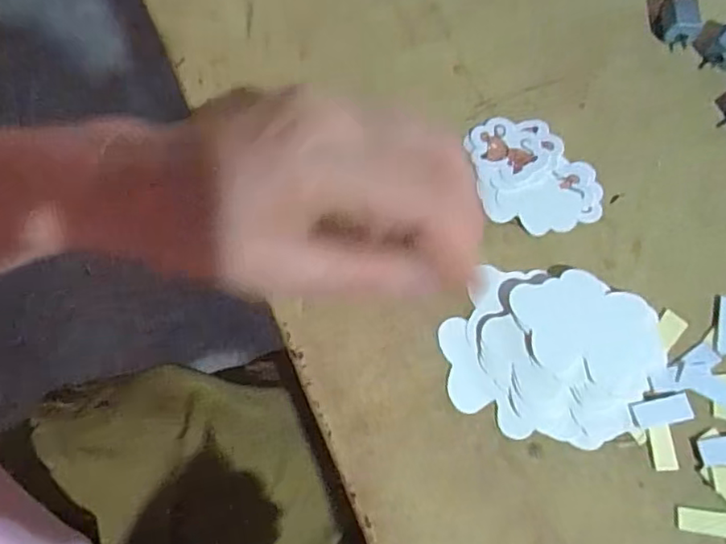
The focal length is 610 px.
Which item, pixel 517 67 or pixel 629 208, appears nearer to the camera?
pixel 629 208

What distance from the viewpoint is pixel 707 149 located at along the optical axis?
33.0 centimetres

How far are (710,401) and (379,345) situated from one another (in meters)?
0.149

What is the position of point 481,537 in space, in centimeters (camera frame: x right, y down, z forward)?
(4.9, 10.9, 24.8)

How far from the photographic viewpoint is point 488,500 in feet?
0.835

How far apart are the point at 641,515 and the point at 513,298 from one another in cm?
10.5

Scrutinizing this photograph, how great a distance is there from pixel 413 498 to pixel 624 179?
19.6 centimetres

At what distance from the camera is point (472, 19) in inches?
14.04

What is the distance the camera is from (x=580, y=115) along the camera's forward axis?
0.335 metres

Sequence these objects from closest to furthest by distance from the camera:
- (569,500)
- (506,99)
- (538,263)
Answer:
1. (569,500)
2. (538,263)
3. (506,99)

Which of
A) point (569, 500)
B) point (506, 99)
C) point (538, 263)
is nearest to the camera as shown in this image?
point (569, 500)

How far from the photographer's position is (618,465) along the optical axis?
261mm

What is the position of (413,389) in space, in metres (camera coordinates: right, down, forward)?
(0.023, 0.053, 0.274)

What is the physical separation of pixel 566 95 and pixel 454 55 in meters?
0.066

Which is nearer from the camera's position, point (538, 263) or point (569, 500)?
point (569, 500)

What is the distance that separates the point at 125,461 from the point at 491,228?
0.835 ft

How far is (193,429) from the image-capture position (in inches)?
14.71

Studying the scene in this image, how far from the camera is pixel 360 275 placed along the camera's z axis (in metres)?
0.216

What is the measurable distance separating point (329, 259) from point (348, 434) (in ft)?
0.306

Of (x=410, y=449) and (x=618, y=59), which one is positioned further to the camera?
(x=618, y=59)

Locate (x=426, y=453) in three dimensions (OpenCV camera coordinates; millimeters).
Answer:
(27, 79, 263)

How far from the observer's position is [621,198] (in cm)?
31.5

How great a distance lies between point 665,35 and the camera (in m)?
0.352
